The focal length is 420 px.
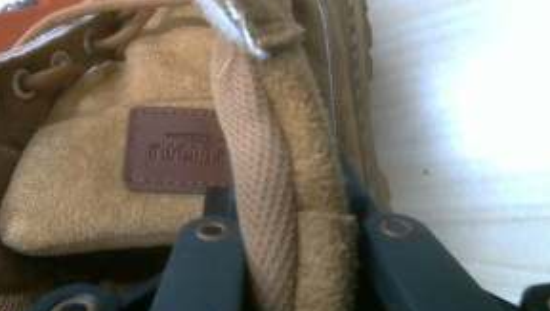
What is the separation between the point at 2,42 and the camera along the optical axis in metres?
0.22

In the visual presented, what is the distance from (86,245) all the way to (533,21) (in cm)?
23.7

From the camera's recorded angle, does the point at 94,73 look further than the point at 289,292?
Yes

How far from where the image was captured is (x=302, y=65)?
0.245ft

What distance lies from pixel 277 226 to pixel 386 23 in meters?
0.22

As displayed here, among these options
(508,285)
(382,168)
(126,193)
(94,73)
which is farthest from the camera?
(382,168)

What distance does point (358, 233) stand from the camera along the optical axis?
0.08 metres

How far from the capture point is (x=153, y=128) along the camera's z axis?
0.332 feet

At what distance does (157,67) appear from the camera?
0.12 metres

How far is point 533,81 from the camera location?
0.720 feet

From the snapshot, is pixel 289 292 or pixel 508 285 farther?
pixel 508 285

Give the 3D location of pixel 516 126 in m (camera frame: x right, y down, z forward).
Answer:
(0.123, -0.015, 0.221)

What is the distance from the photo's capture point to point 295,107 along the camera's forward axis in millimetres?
73

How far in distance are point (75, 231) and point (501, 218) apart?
0.21m

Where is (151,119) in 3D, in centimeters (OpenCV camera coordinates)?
(-3.1, -0.9, 10.3)

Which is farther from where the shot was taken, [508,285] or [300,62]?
[508,285]

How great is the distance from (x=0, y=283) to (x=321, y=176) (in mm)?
70

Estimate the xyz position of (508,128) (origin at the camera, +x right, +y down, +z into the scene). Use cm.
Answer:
(12.0, -1.4, 22.3)

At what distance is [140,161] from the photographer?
3.83 inches

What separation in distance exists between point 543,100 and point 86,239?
0.22 metres

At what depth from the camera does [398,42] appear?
0.26 m

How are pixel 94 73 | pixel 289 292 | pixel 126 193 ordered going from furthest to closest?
pixel 94 73, pixel 126 193, pixel 289 292

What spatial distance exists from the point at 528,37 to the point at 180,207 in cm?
21.3
